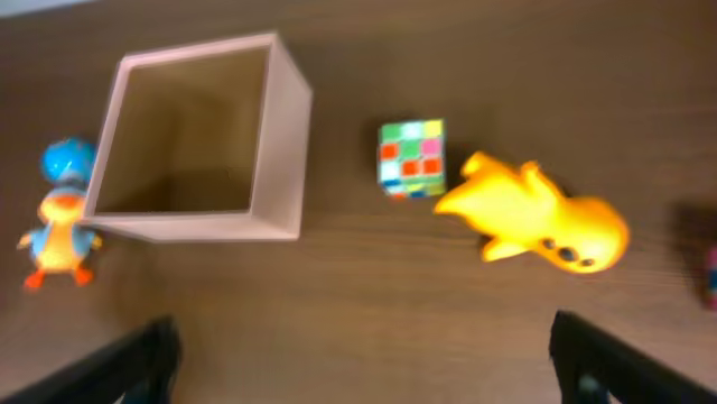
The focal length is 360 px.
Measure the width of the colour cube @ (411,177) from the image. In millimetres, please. Looks like 59 millimetres.
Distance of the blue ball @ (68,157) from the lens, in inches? Around 17.9 inches.
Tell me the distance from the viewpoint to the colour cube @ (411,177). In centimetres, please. Looks like 33.2 centimetres.
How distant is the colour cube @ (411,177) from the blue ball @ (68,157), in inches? Approximately 17.1 inches.
